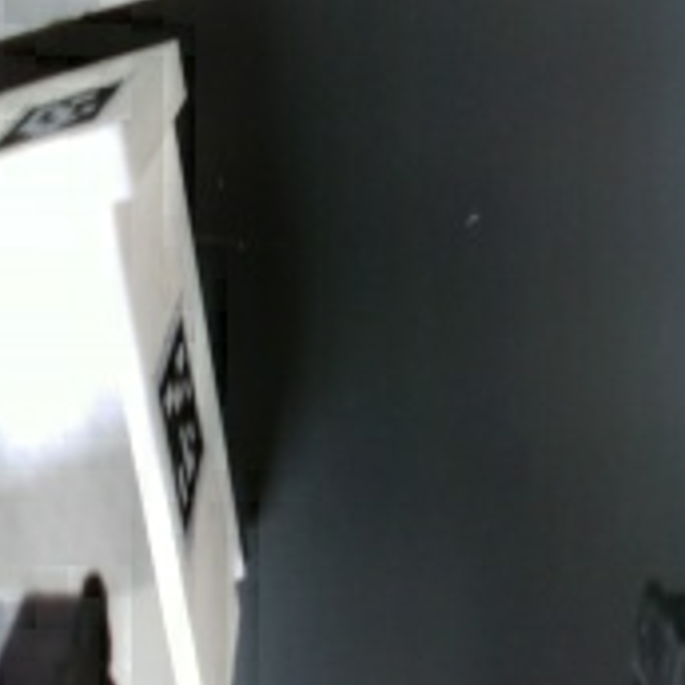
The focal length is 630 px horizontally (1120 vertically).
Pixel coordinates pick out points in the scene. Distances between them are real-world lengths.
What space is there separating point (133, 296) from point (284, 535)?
0.075m

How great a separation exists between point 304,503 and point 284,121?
60mm

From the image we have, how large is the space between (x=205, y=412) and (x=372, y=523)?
51mm

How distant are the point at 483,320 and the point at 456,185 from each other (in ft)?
0.072

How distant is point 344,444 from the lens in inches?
6.64

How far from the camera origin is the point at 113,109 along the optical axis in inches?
4.29

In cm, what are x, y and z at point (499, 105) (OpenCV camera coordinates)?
(3.7, -3.1, 14.8)

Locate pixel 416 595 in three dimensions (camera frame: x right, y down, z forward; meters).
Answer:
(0.021, 0.040, 0.181)

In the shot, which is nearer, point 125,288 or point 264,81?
point 125,288

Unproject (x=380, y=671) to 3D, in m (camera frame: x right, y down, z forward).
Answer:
(0.011, 0.054, 0.187)

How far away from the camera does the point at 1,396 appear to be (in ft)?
0.525

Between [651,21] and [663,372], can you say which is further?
[663,372]

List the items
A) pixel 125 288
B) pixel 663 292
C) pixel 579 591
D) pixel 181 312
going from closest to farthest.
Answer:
pixel 125 288 → pixel 181 312 → pixel 663 292 → pixel 579 591

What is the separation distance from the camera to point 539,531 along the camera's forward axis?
17.7 centimetres

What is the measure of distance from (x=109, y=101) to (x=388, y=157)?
0.212 feet

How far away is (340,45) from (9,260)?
3.36 inches

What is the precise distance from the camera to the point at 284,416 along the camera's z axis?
16.6cm

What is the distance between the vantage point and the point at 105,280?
10.8cm

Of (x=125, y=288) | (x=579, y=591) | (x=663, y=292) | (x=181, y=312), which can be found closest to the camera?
(x=125, y=288)

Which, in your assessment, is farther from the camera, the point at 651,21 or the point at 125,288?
the point at 651,21

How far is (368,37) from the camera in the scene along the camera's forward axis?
143 mm

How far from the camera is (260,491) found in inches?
6.76

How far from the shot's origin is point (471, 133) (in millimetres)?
149
